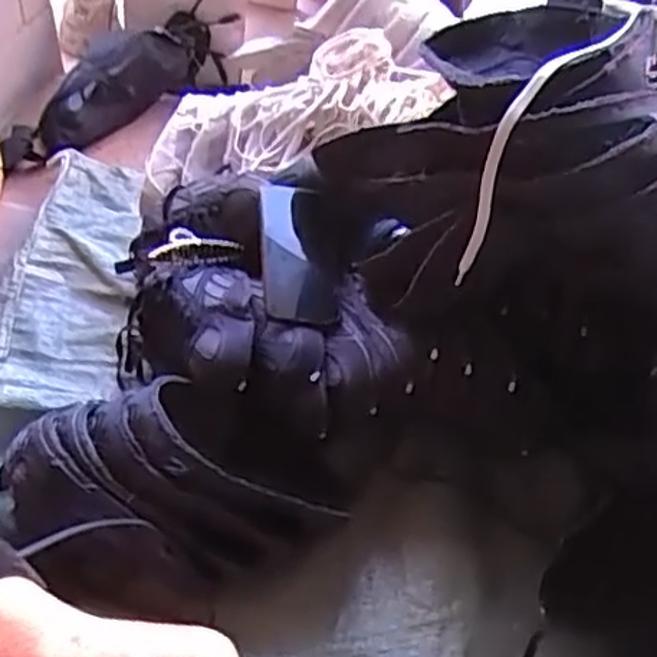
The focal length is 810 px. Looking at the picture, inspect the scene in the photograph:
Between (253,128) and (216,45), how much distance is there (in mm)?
312

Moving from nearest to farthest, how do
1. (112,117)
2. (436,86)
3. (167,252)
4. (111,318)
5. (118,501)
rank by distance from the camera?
(118,501) < (167,252) < (111,318) < (436,86) < (112,117)

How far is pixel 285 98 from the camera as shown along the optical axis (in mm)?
1094

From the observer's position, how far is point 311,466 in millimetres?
794

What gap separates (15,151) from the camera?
1224 mm

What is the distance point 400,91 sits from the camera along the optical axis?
1098mm

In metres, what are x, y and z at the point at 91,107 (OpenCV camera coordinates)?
(-0.367, -0.342, 1.253)

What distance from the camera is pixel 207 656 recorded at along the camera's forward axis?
306 millimetres

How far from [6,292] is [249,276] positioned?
341 mm

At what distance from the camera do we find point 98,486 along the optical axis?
2.379ft

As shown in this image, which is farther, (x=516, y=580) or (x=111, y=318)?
(x=111, y=318)

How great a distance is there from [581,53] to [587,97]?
40 millimetres

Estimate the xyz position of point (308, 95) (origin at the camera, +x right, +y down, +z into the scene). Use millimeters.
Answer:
(-27, -313, 1090)

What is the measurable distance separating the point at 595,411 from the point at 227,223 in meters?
0.447

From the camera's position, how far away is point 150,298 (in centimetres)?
87.1

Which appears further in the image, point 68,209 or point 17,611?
point 68,209

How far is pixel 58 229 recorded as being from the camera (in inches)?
43.19

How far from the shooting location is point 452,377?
2.578 feet

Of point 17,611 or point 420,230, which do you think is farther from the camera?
point 420,230

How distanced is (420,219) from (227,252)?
22.8 cm

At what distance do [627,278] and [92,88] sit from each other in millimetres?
891

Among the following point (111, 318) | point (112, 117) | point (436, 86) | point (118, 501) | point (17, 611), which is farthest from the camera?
point (112, 117)

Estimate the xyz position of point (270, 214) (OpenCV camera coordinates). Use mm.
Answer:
(-66, -130, 928)
